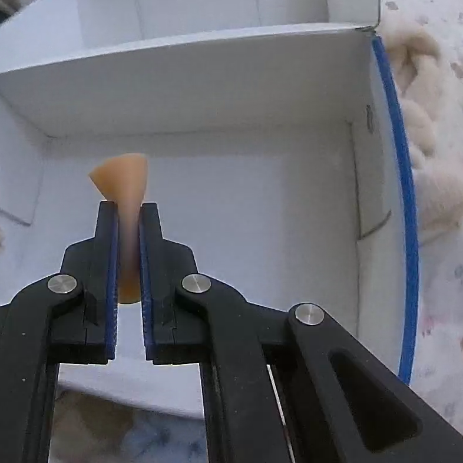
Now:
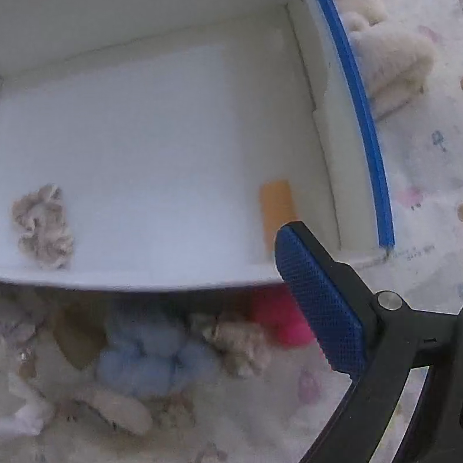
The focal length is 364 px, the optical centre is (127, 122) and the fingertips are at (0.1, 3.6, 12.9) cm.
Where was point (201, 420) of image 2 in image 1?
out of view
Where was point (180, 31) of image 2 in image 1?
[242, 131]
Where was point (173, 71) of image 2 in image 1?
[230, 173]
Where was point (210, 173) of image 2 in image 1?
[252, 283]
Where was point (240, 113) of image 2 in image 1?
[290, 229]
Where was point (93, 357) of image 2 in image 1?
[117, 436]
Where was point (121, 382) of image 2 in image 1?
[141, 462]
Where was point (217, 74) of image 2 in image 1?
[273, 185]
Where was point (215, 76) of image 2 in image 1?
[271, 187]
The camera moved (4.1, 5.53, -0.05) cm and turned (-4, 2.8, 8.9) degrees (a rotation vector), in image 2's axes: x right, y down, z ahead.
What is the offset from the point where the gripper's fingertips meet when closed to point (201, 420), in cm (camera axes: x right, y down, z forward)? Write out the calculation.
Same point in image 1: out of view, so can't triangulate
Depth ~ 18.0 cm
Right of the camera ~ 5.0 cm
Down from the camera ~ 20.2 cm
From the fingertips = (right, down, depth) - fingertips = (5.0, 20.2, 18.0) - (0.1, 3.6, 12.9) = (4.9, 16.6, 5.1) cm
Between the fingers? no
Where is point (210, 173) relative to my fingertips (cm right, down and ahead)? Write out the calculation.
Same point in image 1: (252, 283)
Lens distortion: too large to triangulate
Depth ~ 27.2 cm
Right of the camera ~ 6.4 cm
Down from the camera ~ 3.9 cm
From the fingertips = (right, down, depth) - fingertips = (6.4, 3.9, 27.2) - (0.1, 3.6, 12.9) = (6.3, 0.3, 14.3) cm
Between the fingers? no
